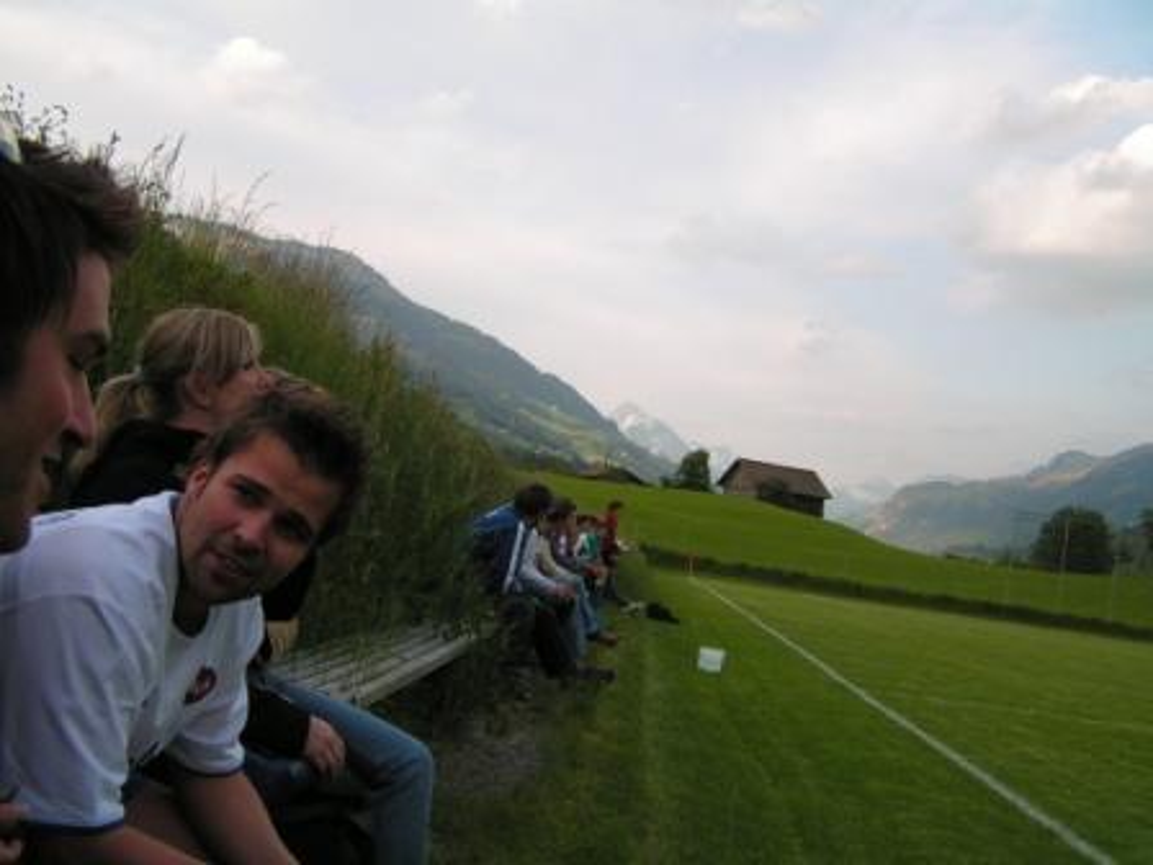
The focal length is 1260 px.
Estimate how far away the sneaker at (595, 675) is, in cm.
825.0
